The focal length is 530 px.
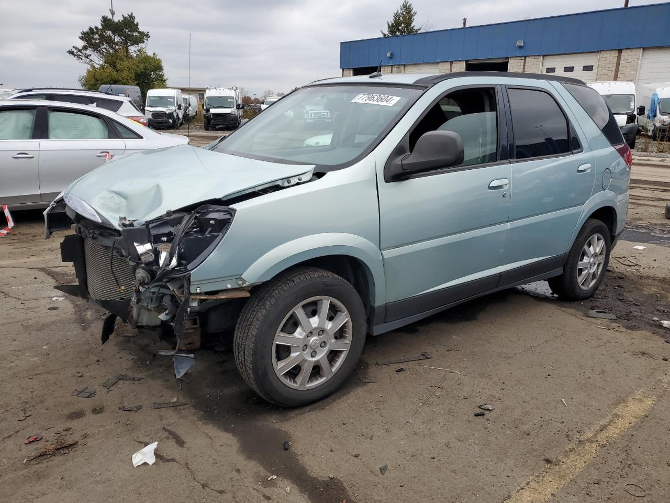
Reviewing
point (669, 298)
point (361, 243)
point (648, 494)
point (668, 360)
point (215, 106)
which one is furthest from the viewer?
point (215, 106)

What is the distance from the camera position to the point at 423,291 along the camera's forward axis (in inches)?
139

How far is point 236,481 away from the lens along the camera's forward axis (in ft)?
8.20

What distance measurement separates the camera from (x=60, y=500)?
2.34 m

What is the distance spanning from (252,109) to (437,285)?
1419 inches

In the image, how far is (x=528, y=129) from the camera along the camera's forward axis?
4.08 metres

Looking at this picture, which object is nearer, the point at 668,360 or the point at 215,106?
the point at 668,360

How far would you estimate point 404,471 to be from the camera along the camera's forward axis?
2.60 meters

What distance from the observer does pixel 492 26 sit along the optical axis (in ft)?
110

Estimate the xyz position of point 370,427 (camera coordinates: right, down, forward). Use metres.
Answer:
(0.20, 0.97, 2.94)

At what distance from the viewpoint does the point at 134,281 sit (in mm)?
2916

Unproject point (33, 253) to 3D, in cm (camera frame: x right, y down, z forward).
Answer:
(-347, 2, 612)

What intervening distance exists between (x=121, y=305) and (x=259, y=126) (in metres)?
1.89

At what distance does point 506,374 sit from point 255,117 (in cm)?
282

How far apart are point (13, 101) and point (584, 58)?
31.5 m

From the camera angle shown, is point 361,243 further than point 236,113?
No

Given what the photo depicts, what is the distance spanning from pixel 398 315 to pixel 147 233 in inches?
64.8

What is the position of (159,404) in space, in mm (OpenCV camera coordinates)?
(-1029, 897, 3107)

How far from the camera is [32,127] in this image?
706 cm

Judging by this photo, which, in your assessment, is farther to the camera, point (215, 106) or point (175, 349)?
point (215, 106)

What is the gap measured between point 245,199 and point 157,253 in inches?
20.7

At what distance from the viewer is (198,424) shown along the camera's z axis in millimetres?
2939

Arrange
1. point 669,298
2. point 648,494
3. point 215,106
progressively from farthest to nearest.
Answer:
1. point 215,106
2. point 669,298
3. point 648,494
